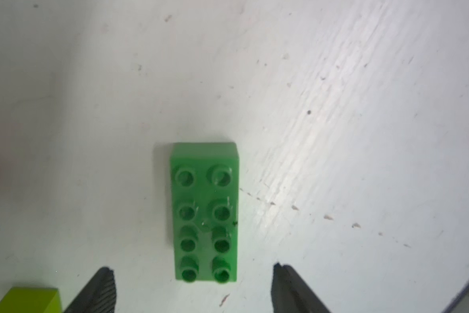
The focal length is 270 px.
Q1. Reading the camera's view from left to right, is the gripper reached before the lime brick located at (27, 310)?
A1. no

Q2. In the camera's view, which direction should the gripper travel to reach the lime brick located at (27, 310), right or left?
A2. left

